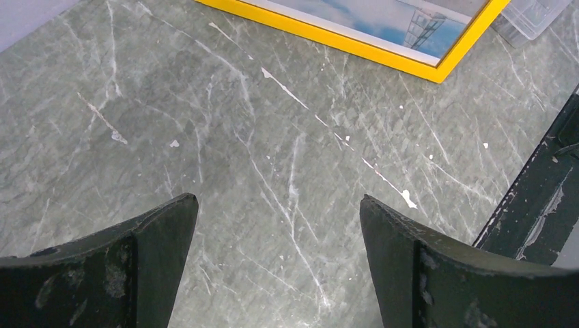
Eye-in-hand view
Looking through the camera, the point at (48,195) is about 38.6 centimeters away.
distance from the point at (307,113) to the point at (485,83) is roughly 33.5 centimeters
Looking through the camera, the point at (46,284) is about 5.8 centimeters away.
